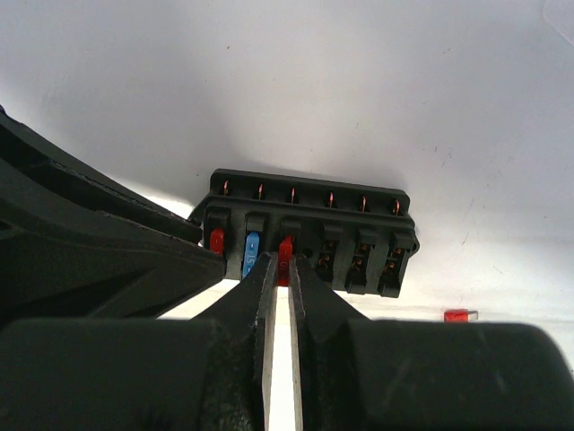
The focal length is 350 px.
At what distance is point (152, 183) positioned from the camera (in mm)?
160

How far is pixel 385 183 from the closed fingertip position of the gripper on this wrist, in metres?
0.061

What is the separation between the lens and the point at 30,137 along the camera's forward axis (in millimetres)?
103

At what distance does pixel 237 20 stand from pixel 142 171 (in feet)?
0.246

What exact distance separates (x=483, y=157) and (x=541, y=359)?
14.6 cm

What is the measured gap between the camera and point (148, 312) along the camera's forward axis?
0.375 ft

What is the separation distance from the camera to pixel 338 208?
14.9 centimetres

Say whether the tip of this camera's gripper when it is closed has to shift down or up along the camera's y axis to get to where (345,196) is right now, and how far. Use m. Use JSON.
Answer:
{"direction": "up", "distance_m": 0.028}

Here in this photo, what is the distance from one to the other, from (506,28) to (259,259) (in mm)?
133

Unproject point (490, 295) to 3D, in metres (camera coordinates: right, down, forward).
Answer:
(0.108, 0.042, 0.189)

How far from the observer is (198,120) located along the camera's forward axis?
0.148 metres

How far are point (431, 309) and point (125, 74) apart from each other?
18.7 cm

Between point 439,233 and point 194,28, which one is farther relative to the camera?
point 439,233

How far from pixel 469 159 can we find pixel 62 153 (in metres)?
0.161

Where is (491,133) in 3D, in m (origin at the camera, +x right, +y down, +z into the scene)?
(0.088, -0.037, 0.153)

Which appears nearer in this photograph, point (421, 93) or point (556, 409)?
point (556, 409)

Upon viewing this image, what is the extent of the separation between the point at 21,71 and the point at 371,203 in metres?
0.156

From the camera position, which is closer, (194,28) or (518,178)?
(194,28)

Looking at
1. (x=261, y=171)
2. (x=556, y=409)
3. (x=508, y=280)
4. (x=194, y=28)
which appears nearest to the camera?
(x=556, y=409)

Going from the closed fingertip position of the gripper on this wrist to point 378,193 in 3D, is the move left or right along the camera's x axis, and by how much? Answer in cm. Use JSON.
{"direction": "right", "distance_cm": 4.5}

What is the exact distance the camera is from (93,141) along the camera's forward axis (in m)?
0.151

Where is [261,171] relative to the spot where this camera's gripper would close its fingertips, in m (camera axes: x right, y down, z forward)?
(-0.007, -0.038, 0.008)

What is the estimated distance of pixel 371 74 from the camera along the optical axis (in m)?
0.142

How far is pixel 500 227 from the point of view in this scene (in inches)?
6.76

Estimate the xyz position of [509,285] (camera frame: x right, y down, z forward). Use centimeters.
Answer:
(11.7, 3.6, 18.6)

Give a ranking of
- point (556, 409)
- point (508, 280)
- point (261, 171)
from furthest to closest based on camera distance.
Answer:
1. point (508, 280)
2. point (261, 171)
3. point (556, 409)

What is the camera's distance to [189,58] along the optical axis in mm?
138
